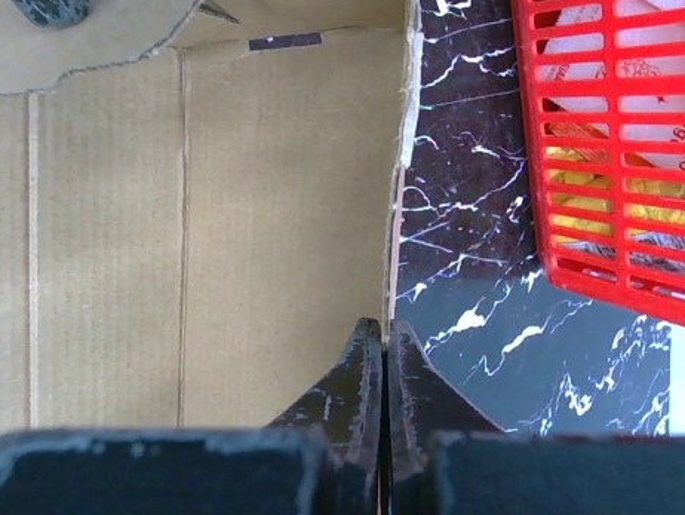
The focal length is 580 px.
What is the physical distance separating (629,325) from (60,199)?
0.483 meters

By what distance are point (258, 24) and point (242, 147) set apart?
0.137ft

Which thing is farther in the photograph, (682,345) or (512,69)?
(682,345)

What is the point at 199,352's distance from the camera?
21.5 cm

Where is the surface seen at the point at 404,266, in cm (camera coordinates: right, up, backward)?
(3.2, -0.5, -29.8)

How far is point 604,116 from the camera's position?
11.76 inches

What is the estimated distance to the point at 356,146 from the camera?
0.173 metres

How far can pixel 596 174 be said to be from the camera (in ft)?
1.069

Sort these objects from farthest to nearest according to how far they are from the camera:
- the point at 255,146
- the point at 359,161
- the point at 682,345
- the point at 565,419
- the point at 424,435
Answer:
the point at 682,345
the point at 565,419
the point at 255,146
the point at 359,161
the point at 424,435

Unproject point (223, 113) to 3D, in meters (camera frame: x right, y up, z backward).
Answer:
(-0.041, 0.049, -0.203)

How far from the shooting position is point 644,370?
0.551 meters

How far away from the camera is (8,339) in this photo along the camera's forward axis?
182 mm

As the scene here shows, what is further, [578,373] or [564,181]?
[578,373]

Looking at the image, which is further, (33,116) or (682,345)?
(682,345)

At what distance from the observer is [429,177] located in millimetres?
303

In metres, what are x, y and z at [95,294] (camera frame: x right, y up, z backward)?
(-0.080, -0.012, -0.196)

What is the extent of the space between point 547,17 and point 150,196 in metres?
0.236

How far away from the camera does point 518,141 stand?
354mm

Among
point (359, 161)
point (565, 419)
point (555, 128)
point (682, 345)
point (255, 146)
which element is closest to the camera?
point (359, 161)

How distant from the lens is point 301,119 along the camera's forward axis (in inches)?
7.35

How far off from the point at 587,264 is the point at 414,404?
0.982ft

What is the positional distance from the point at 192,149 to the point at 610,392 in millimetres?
440

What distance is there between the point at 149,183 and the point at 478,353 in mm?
226
